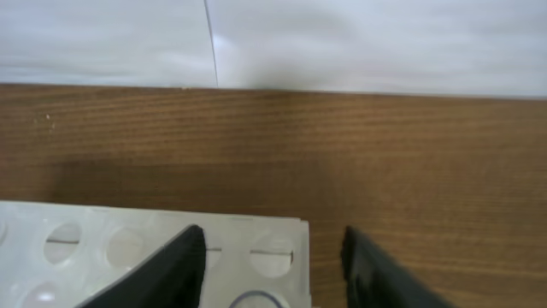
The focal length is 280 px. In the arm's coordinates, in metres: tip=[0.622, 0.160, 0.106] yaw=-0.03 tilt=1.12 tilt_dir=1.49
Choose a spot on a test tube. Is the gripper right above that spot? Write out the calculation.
Test tube: at (252, 296)
Going straight down, the gripper lands at: (272, 252)
Offset right in the picture ~ -0.007 m
Offset up in the picture ~ -0.017 m
Picture right, in the arm's axes = (cos(yaw), sin(yaw)) = (cos(-0.03), sin(-0.03)) = (1.000, -0.030)
Picture up, in the arm's axes = (-sin(yaw), cos(yaw)) = (0.030, 1.000)
Move = offset right * picture right + offset up * picture up = -0.007 * (1.000, -0.030) + (-0.017) * (0.030, 1.000) = (-0.008, -0.017) m
Goal = tip + move = (0.622, 0.160) + (-0.008, -0.017) = (0.614, 0.143) m
Distance to move = sqrt((-0.008)**2 + (-0.017)**2) = 0.019 m
Lined up (within 0.02 m)? 0.019 < 0.02, so yes
